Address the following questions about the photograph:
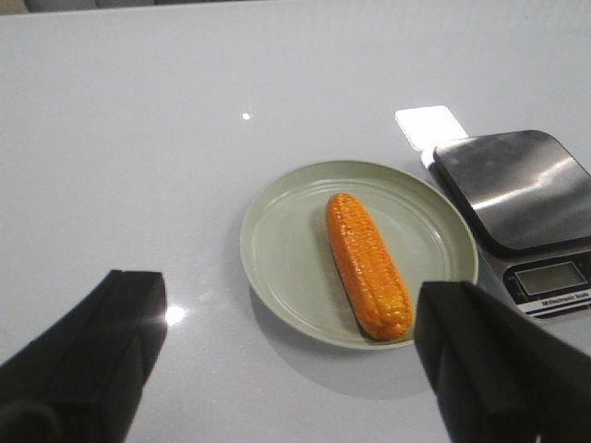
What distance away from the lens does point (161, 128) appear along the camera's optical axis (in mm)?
520

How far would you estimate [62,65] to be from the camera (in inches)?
23.71

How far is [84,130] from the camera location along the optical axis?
512 millimetres

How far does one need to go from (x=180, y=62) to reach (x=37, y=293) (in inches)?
14.42

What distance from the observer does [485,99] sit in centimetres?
58.7

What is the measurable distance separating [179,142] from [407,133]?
0.262 metres

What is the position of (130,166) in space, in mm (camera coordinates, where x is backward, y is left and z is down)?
(-475, 173, -36)

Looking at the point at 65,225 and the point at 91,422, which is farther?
the point at 65,225

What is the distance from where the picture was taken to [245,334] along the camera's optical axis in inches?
13.77

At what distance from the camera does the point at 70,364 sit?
0.249 feet

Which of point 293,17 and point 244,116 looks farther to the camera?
point 293,17

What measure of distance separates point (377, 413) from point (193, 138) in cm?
33.8

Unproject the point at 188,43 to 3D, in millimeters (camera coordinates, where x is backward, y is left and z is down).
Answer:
(-655, 155, -226)

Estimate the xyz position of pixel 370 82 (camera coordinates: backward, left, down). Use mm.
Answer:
(-603, -99, -157)

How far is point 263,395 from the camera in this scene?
32.1 cm

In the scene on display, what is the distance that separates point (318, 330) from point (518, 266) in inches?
6.92

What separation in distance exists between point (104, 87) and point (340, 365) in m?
0.446

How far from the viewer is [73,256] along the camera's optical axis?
39.6cm

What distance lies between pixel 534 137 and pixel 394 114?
0.156m

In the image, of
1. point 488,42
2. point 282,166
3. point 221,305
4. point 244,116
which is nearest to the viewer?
point 221,305

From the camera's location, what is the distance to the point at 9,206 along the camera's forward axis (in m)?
0.433

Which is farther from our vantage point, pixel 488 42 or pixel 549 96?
pixel 488 42

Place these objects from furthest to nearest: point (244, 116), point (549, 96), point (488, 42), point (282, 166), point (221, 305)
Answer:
point (488, 42) → point (549, 96) → point (244, 116) → point (282, 166) → point (221, 305)
